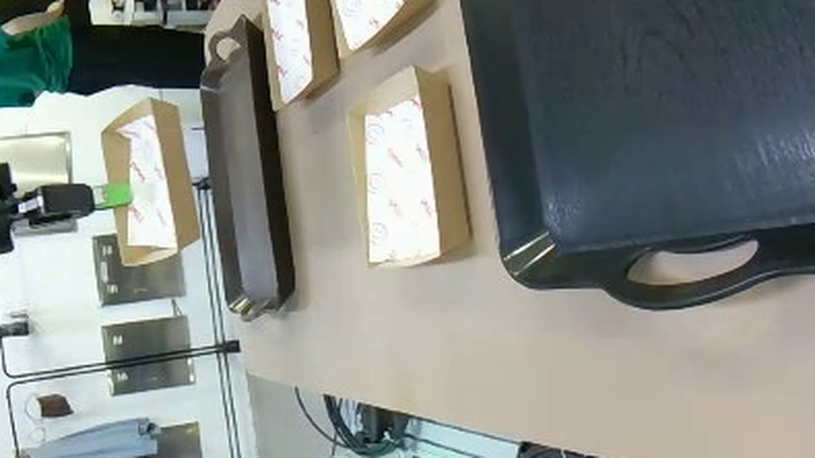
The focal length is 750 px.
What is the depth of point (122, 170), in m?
0.716
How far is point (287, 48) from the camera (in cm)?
79.8
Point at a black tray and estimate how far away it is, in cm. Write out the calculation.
Position in the image: (246, 186)
Opposite edges: (229, 29), (262, 312)
Span in the image = √((262 − 229)² + (312 − 29)²) = 285 px
Real span ≈ 39.9 cm
Distance from the camera = focal length × real span ÷ span in the image = 750 × 39.9 ÷ 285 = 105.0 cm
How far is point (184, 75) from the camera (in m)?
2.838
